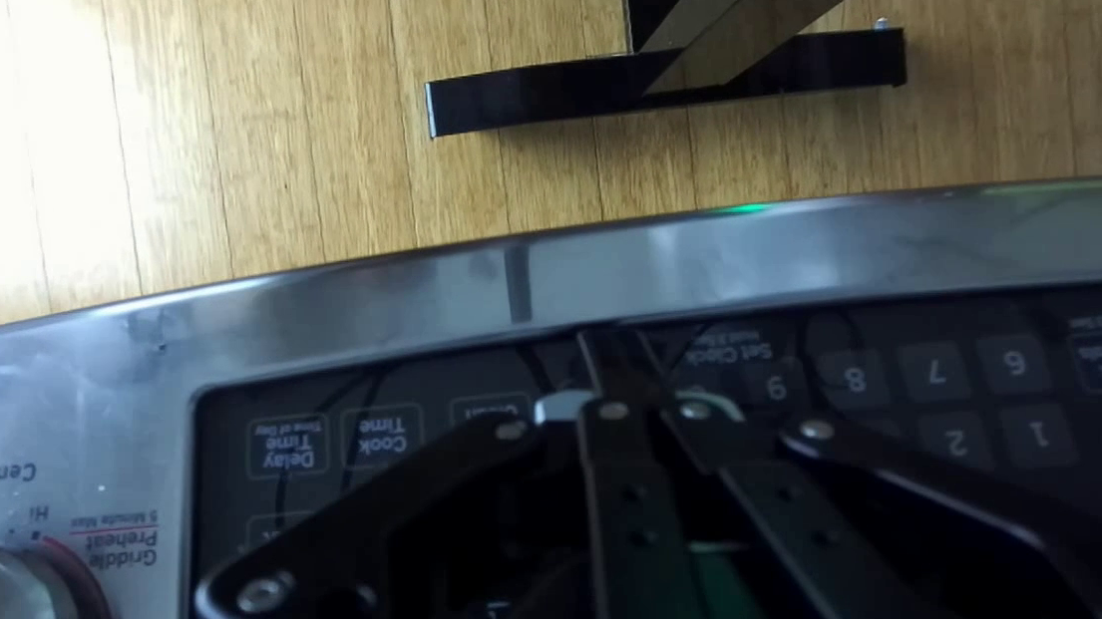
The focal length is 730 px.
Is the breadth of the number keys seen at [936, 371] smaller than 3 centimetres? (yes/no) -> yes
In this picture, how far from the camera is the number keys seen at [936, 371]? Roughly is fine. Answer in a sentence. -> The camera sees the number keys seen at [936, 371] at a depth of 18 centimetres.
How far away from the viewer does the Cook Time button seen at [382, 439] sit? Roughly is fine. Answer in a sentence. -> The camera sees the Cook Time button seen at [382, 439] at a depth of 17 centimetres.
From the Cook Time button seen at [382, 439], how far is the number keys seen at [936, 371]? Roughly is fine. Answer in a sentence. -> The 3D distance between the Cook Time button seen at [382, 439] and the number keys seen at [936, 371] comes to 13 centimetres.
